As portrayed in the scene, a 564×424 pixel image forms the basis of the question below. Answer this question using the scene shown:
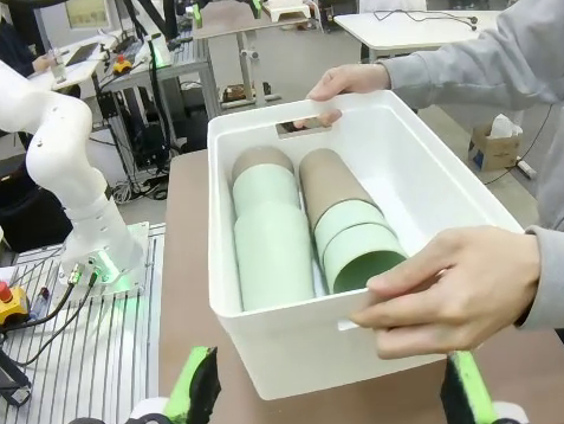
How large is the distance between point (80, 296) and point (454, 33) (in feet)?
5.965

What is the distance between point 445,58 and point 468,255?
17.85 inches

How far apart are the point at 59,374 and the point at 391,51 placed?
1.611 m

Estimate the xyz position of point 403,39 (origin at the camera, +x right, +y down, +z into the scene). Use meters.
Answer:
(0.516, -0.746, 1.677)

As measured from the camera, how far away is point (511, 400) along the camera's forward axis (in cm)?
47.2

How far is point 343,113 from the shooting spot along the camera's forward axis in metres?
0.600

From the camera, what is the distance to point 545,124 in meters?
2.711

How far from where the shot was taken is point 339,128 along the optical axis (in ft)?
2.012

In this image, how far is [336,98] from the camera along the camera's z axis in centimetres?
60.8

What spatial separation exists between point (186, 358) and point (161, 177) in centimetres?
206.8

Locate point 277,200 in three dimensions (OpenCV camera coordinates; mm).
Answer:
(-6, -14, 511)

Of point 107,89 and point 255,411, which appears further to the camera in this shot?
point 107,89

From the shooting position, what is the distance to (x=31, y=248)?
7.400 ft

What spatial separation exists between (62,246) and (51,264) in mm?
70

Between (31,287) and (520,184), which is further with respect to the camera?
(520,184)

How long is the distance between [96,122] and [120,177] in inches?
14.38

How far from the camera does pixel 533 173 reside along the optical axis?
2234 mm

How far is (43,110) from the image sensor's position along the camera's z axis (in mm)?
723

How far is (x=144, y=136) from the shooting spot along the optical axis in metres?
2.610

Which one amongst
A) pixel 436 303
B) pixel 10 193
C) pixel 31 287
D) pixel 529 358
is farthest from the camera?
pixel 10 193

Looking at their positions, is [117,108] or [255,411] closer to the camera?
[255,411]

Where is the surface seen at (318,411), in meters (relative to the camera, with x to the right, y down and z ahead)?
(0.046, 0.261, 0.513)

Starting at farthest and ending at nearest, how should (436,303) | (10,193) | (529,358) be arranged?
(10,193) > (529,358) > (436,303)
